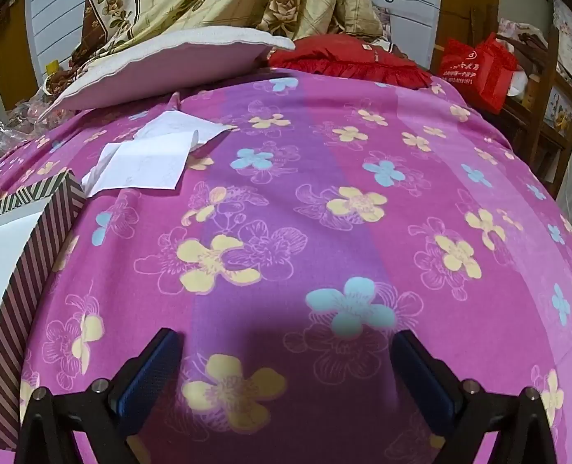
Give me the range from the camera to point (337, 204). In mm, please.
175 mm
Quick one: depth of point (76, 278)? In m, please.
0.127 m
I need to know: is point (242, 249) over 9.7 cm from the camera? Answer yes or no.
Yes
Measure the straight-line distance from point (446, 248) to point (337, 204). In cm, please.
8.4 cm
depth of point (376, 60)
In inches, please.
14.9 in
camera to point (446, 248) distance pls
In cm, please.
15.0 cm
